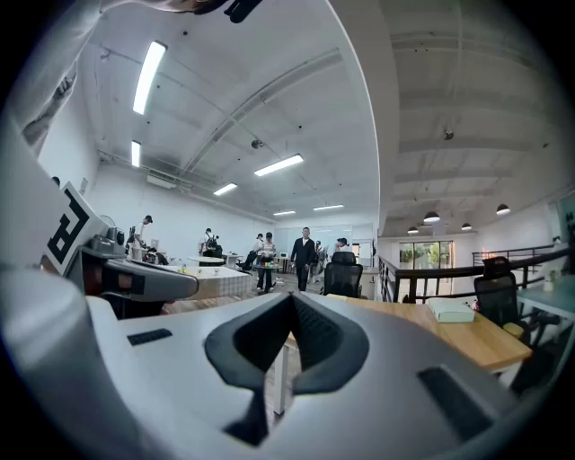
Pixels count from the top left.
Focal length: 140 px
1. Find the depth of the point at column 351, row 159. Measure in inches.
Somewhere near 132.5 inches.
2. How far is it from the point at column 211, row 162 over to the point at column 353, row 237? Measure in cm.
Somewhere around 601.9 centimetres.
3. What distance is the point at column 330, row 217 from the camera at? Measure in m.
6.234 metres or so.
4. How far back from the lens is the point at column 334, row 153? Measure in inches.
126.0 inches.
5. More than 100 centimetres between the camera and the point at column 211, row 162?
yes
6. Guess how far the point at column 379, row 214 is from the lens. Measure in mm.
The camera is 3238 millimetres from the point at column 379, row 214.
